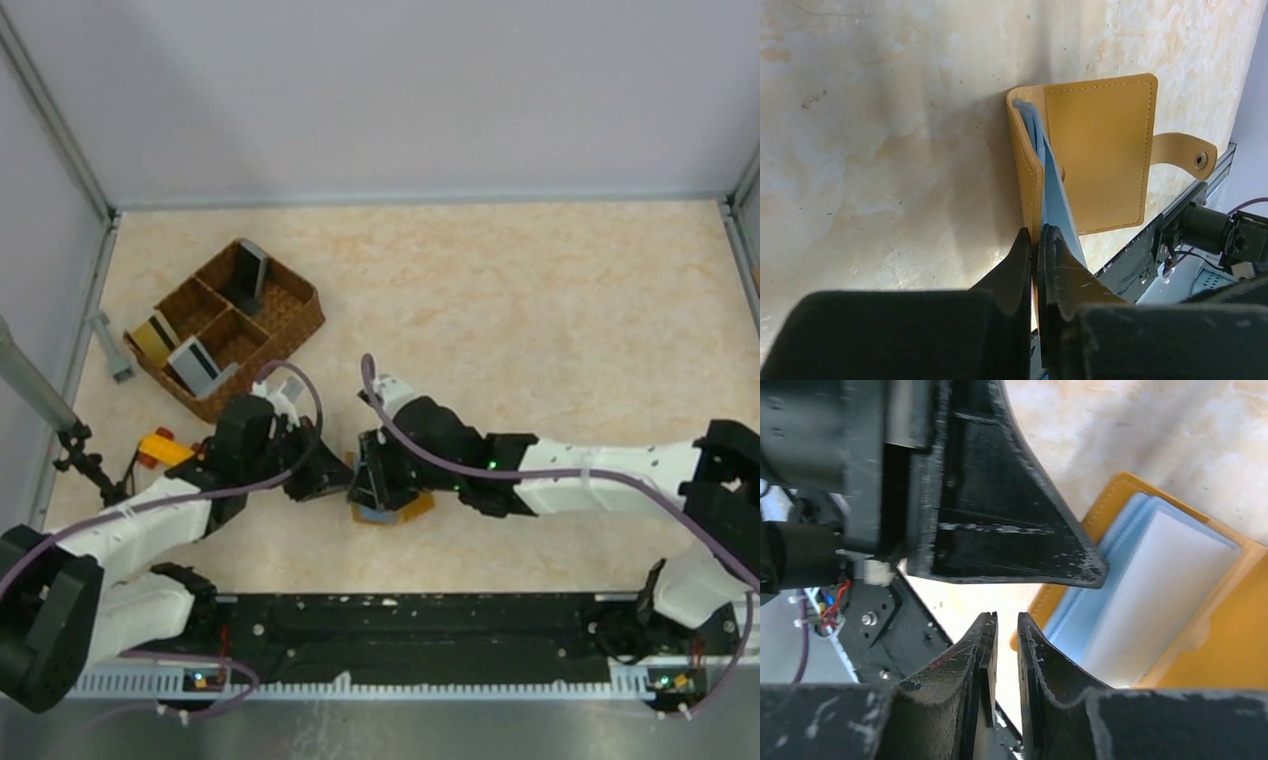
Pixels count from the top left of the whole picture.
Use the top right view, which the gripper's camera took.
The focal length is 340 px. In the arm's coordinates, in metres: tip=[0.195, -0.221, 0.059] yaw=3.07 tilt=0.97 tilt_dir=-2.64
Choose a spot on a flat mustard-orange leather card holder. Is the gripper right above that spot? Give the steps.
Flat mustard-orange leather card holder: pixel (1097, 151)
Going straight down, the gripper lands at: (968, 203)
Error right in the image ≈ 0.077 m
Error up in the image ≈ 0.016 m
Image right, in the arm's axes = (cos(yaw), sin(yaw)) = (cos(3.07), sin(3.07)) = (-0.997, 0.072)
Image up, in the arm's axes = (-sin(yaw), cos(yaw)) = (-0.072, -0.997)
Move = error right · image right + error up · image up = 0.077 · (-0.997, 0.072) + 0.016 · (-0.072, -0.997) = (-0.078, -0.010) m
Target = tip + move = (0.195, -0.221) + (-0.078, -0.010) = (0.117, -0.231) m
Distance to move = √((-0.078)² + (-0.010)²) = 0.079 m
Lined up (within 0.02 m)? 0.079 ≥ 0.02, so no
